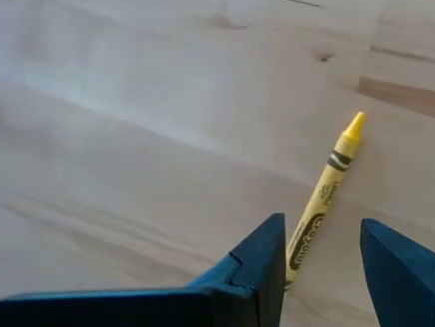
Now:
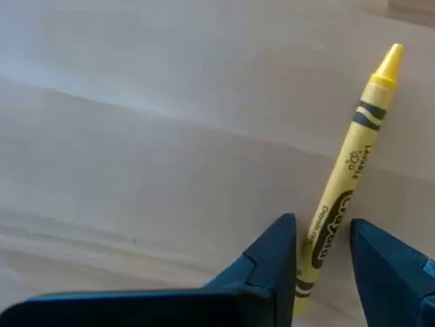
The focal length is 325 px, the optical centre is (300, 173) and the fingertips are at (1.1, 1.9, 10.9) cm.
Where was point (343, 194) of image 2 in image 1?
[316, 215]
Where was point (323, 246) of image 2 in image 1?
[299, 253]
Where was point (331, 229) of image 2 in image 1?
[306, 240]
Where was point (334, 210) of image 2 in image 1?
[308, 226]
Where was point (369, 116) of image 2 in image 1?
[338, 161]
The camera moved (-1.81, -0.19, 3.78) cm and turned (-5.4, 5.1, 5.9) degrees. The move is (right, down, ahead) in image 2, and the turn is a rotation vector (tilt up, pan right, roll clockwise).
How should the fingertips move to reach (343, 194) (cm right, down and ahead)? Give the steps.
Match in image 1: (316, 215)
Lens distortion: small
With the camera's turn undone = (316, 215) rotated by (5.4, -5.1, -5.9) degrees = (290, 184)
Disparity in x = 290 - 343 = -53 px
Pixels from centre = 290 - 300 = -10 px
Depth = (focal length · move right - pixels from centre · move ahead) / disparity = (325 · (-1.81) - (-10) · 3.78) / (-53) = (-588.25 - (-37.8)) / (-53) = -550.45 / (-53) = 10.4 cm
Right of the camera = (x - centre x) · depth / focal length = (343 - 300) · 10.4 / 325 = 1.4 cm
Down from the camera = (y - centre y) · depth / focal length = (194 - 173) · 10.4 / 325 = 0.7 cm
From the fingertips = (right, down, depth) - fingertips = (1.4, 0.7, 10.4) - (1.1, 1.9, 10.9) = (0.3, -1.2, -0.5) cm
Between the fingers? maybe
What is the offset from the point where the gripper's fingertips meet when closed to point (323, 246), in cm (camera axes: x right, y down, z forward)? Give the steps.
Match in image 1: (299, 253)
Lens distortion: small
With the camera's turn undone = (299, 253) rotated by (5.4, -5.1, -5.9) degrees = (277, 223)
Disparity in x = 277 - 323 = -46 px
Pixels from centre = 277 - 300 = -23 px
Depth = (focal length · move right - pixels from centre · move ahead) / disparity = (325 · (-1.81) - (-23) · 3.78) / (-46) = (-588.25 - (-86.94)) / (-46) = -501.31 / (-46) = 10.9 cm
Right of the camera = (x - centre x) · depth / focal length = (323 - 300) · 10.9 / 325 = 0.8 cm
Down from the camera = (y - centre y) · depth / focal length = (246 - 173) · 10.9 / 325 = 2.4 cm
From the fingertips = (right, down, depth) - fingertips = (0.8, 2.4, 10.9) - (1.1, 1.9, 10.9) = (-0.3, 0.5, 0.0) cm
Between the fingers? yes
